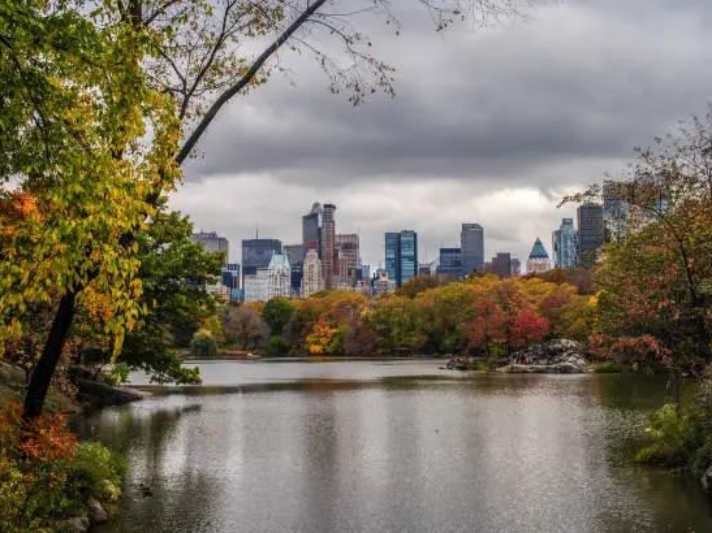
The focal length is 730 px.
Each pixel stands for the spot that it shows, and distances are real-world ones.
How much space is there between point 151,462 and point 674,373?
1560 cm

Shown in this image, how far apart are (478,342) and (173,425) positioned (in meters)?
54.4

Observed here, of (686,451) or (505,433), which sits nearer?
(686,451)

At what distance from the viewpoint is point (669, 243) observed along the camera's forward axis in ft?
68.4

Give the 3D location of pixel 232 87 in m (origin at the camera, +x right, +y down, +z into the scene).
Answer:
(-2.47, -3.58, 14.60)

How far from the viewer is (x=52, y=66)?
9861 mm

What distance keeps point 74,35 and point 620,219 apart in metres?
17.5

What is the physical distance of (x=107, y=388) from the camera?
125 ft

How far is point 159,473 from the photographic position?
19.5 metres

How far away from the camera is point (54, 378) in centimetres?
2933

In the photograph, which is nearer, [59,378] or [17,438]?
[17,438]

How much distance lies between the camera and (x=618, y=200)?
70.6 ft

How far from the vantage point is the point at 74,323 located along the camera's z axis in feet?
84.2

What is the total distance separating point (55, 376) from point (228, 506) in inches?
633

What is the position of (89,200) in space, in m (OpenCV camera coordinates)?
(-3.25, -0.80, 8.91)

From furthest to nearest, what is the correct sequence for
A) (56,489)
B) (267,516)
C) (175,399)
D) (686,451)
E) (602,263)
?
(175,399) → (602,263) → (686,451) → (267,516) → (56,489)

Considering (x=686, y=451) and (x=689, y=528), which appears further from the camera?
(x=686, y=451)

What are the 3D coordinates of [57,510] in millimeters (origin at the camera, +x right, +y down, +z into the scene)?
(-5241, 4293, 12890)

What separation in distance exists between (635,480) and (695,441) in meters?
2.24

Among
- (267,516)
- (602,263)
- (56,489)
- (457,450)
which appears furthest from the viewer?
(602,263)

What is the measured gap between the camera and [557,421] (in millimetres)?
28955

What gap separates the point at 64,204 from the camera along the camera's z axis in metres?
8.90

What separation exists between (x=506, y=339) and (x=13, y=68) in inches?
2808
